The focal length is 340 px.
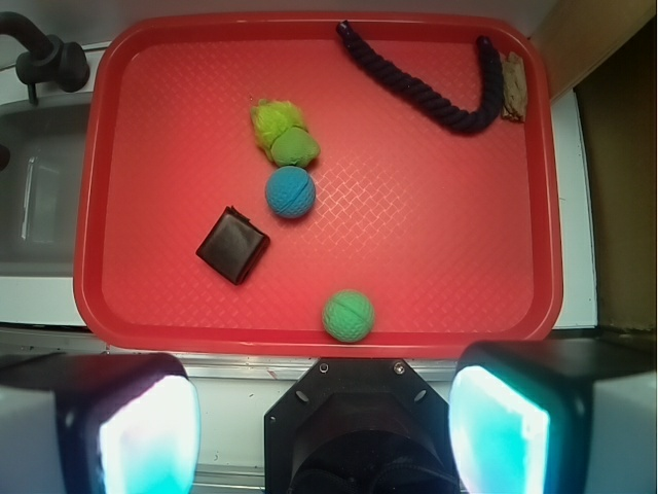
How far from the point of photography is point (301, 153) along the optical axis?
273 millimetres

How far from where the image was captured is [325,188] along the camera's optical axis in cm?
29.8

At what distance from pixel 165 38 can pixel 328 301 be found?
29.3 centimetres

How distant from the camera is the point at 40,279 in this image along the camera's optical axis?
0.299 meters

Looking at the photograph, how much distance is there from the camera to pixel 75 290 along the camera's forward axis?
280 mm

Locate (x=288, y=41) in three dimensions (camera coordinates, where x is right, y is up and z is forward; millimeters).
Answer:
(-23, 199, 312)

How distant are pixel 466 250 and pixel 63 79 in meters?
0.405

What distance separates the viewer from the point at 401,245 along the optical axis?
292 millimetres

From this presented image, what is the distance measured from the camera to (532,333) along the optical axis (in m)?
0.270

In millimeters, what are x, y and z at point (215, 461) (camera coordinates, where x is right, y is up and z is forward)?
(-82, -177, 278)

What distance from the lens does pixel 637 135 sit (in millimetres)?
237

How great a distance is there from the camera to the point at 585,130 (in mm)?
297

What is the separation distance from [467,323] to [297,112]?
0.227 meters

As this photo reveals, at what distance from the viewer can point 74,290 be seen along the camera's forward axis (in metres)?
0.280

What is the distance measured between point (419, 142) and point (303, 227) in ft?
0.424

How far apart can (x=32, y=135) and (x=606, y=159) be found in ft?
1.780

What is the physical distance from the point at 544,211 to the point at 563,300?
8.0 centimetres

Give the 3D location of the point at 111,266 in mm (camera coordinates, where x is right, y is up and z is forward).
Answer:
(-179, -12, 295)
